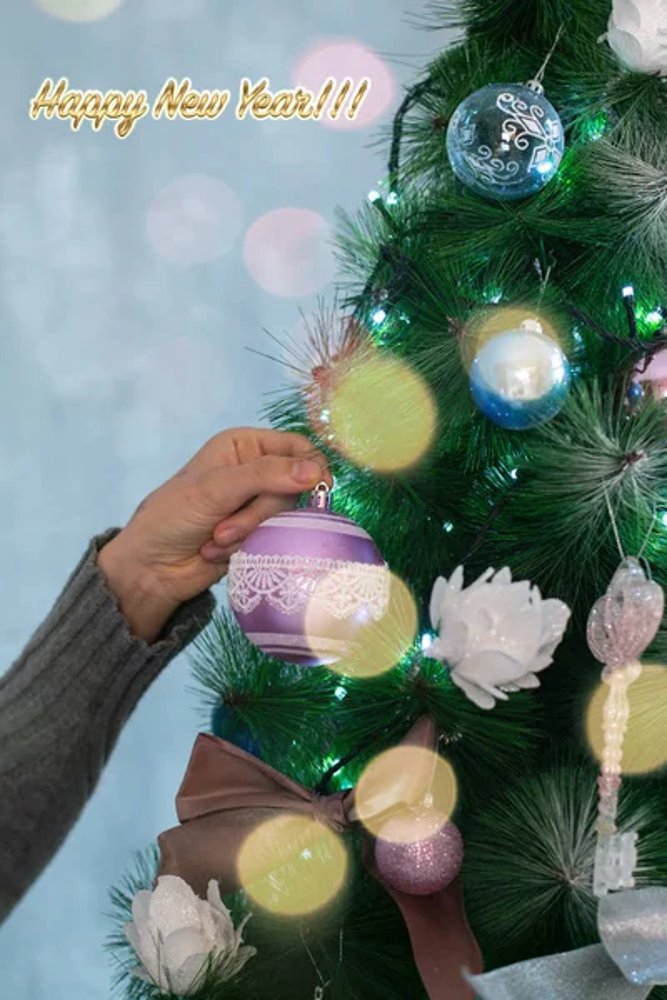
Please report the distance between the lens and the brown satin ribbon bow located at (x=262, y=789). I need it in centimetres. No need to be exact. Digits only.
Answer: 120
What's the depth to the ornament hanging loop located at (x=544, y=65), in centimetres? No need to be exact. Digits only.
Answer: 124
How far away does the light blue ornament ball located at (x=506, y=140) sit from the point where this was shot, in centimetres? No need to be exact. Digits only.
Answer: 119
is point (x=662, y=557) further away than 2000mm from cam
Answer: No.
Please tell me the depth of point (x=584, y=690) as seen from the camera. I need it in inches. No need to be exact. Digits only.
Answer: 47
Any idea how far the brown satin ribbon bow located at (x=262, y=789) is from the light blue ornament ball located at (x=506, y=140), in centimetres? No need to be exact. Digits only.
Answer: 45
